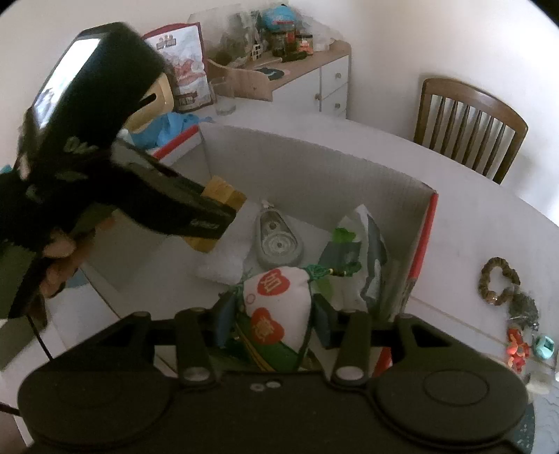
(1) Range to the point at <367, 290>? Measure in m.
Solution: Looks like 0.182 m.
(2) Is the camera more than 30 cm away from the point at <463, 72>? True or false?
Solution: true
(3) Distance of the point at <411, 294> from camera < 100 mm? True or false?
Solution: false
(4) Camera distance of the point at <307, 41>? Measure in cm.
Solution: It's about 72.0 cm away.
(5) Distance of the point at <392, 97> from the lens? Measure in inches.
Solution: I'd estimate 35.1 in.
